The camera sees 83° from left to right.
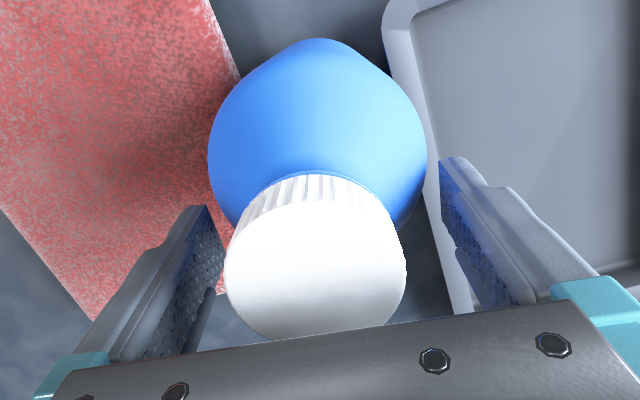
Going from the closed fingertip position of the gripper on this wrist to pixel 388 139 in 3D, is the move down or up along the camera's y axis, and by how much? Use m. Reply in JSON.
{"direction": "up", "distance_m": 0.024}

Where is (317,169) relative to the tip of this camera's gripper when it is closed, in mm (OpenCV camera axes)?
(-3, -12, -63)

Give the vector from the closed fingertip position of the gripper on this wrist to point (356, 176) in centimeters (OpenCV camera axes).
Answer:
(0.8, -1.1, -5.0)

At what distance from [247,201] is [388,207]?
0.045 meters

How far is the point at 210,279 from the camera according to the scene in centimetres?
14.3

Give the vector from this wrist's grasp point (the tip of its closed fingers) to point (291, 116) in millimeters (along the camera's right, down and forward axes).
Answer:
(-11, -30, -41)

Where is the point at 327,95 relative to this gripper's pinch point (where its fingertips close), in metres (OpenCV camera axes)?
(0.000, -0.038, -0.037)

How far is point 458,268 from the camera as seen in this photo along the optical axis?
31.2 centimetres

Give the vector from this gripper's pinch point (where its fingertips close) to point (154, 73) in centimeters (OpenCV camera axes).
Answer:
(-10.8, -8.6, 8.1)

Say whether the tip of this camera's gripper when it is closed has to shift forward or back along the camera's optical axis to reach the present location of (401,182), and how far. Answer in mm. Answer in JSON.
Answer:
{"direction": "back", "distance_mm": 31}

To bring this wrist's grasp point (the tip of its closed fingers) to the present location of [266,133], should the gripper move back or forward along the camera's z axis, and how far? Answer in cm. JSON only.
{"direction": "back", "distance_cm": 4.0}

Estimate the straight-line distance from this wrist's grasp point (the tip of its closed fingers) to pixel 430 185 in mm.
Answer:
151

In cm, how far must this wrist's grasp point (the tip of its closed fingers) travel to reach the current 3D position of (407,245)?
20.4

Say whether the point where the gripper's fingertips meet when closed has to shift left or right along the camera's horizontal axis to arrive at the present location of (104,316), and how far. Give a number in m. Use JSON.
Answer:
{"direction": "left", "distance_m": 0.061}

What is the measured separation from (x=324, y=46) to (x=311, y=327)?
0.396ft

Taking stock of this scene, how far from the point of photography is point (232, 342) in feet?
1.284

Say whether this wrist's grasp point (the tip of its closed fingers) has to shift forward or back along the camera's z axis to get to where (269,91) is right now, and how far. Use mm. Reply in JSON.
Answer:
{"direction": "back", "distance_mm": 33}

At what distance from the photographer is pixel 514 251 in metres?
0.089

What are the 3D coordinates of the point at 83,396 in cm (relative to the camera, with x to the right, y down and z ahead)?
(-4.2, 3.5, 6.5)
